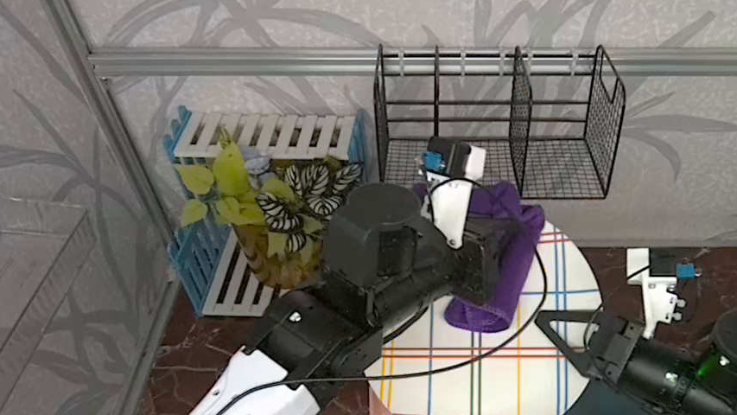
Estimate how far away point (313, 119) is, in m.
1.039
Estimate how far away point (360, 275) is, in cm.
47.4
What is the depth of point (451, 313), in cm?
65.3
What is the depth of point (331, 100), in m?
1.033
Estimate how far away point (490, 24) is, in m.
0.942
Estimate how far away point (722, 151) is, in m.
1.120
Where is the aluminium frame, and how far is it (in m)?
(492, 60), 0.938 m
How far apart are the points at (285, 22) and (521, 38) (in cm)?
35.1
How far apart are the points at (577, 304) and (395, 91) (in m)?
0.556
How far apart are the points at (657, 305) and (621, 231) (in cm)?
64.5
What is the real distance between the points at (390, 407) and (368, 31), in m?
0.594
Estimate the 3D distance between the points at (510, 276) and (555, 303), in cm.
5.4
